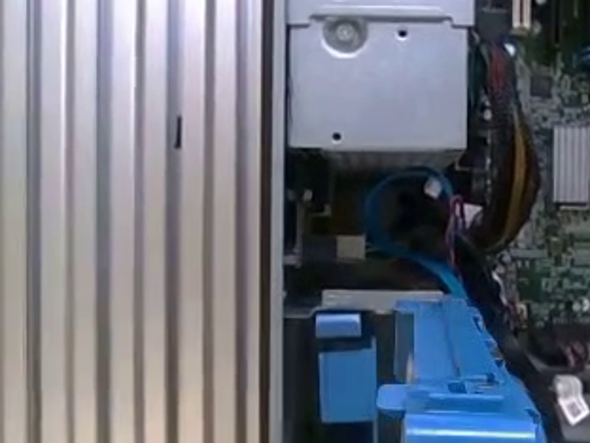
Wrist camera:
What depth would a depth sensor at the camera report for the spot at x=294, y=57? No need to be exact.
about 26 centimeters

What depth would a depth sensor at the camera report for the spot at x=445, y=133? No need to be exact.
about 26 centimeters

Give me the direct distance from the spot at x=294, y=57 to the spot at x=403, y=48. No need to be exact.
about 4 centimeters

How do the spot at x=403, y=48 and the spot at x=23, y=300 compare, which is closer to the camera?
the spot at x=403, y=48

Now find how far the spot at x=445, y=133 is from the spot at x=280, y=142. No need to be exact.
about 6 centimeters

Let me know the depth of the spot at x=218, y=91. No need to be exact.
about 44 centimeters

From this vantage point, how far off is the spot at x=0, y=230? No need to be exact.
about 44 centimeters

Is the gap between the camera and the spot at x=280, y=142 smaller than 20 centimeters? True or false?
false

